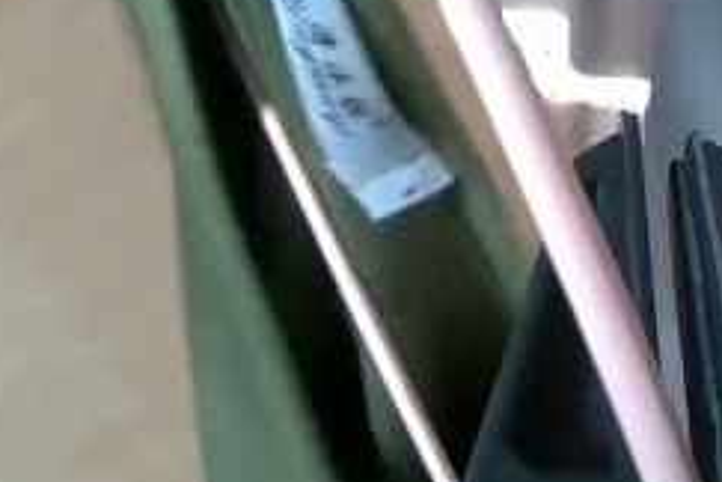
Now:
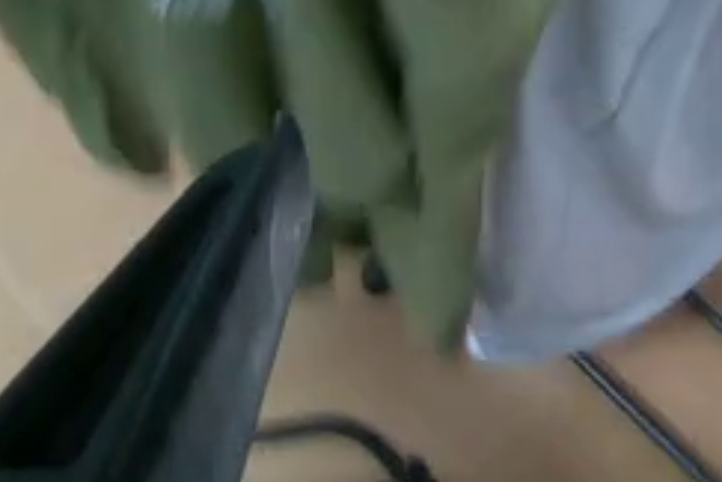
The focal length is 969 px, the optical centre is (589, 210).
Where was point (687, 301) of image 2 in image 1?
out of view
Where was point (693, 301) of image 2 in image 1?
out of view
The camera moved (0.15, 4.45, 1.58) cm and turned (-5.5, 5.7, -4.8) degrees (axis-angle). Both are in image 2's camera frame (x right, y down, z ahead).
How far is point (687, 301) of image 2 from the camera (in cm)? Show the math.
In image 1: out of view, so can't triangulate
Estimated depth ≈ 113.6 cm
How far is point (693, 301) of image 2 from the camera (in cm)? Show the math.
In image 1: out of view, so can't triangulate
Estimated depth ≈ 113.4 cm
